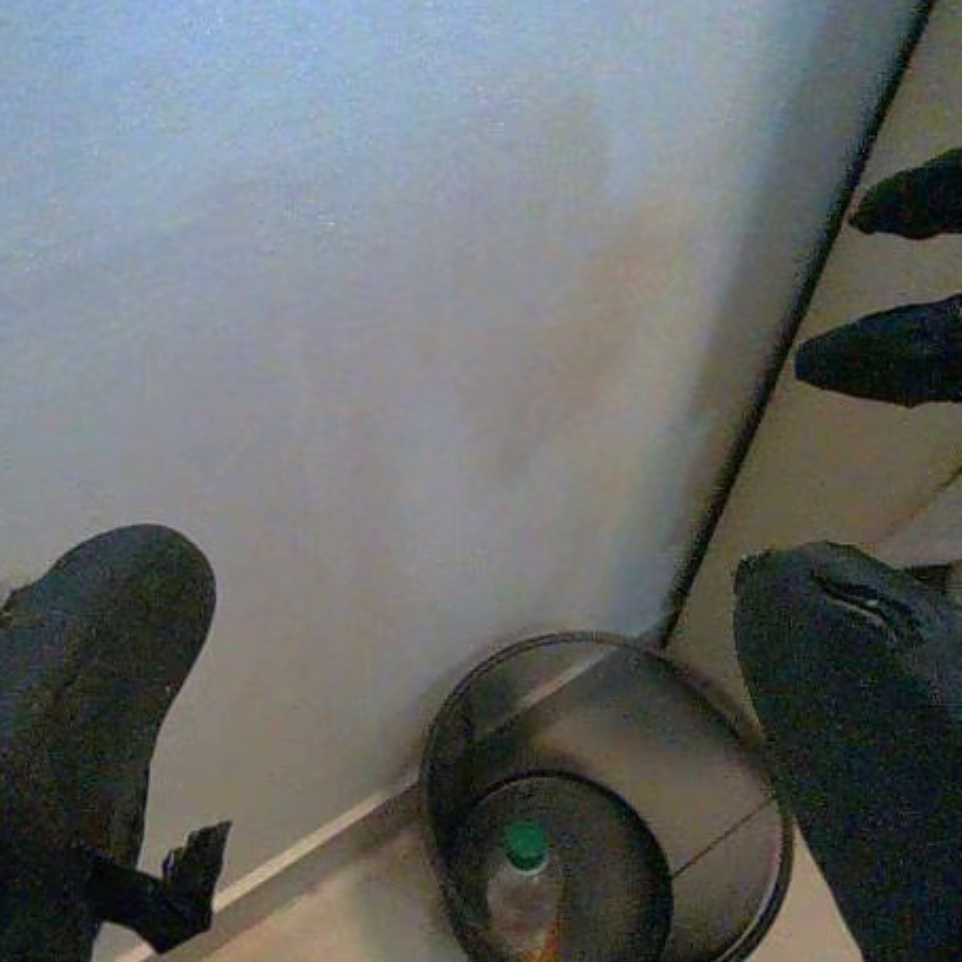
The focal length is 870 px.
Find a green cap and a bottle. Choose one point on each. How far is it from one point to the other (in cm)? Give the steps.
Green cap: at (524, 838), depth ≈ 68.1 cm
Bottle: at (524, 888), depth ≈ 70.3 cm
Difference in the image plane ≈ 4.9 cm
Depth difference = 70.3 - 68.1 = 2.2 cm
Straight-line distance = √(difference in the image plane² + depth difference²) = √(4.9² + 2.2²) = 5.4 cm
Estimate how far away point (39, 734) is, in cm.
6.5
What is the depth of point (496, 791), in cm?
81.3
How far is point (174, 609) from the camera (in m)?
0.093
